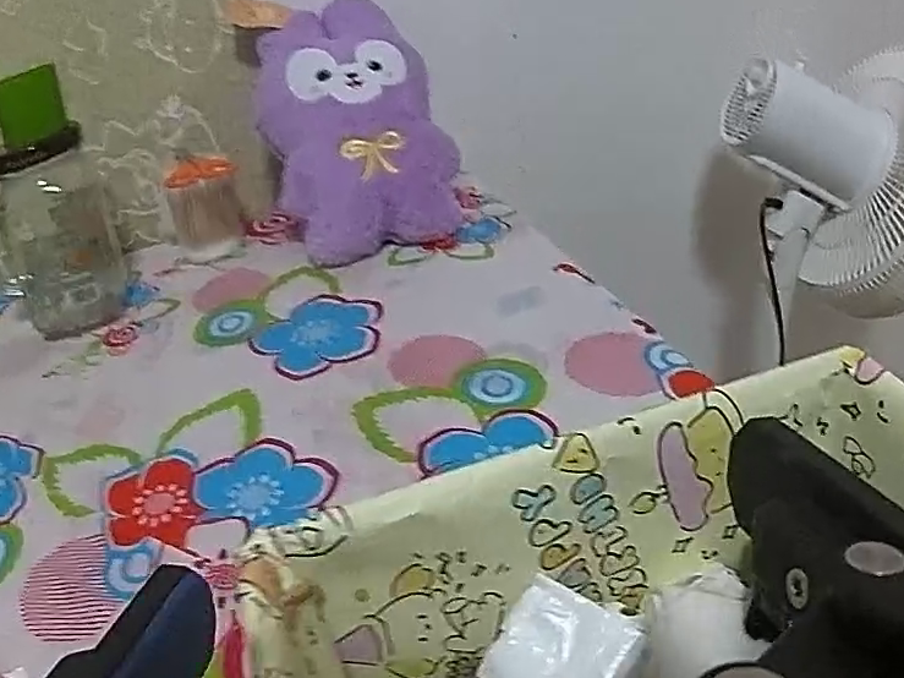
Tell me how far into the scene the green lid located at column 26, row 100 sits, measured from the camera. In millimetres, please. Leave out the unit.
398
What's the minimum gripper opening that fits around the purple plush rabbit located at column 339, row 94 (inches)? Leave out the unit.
4.7
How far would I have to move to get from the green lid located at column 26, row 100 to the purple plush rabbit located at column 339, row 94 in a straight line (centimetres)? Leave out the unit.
22.5
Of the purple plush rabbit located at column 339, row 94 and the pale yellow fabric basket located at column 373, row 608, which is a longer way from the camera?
purple plush rabbit
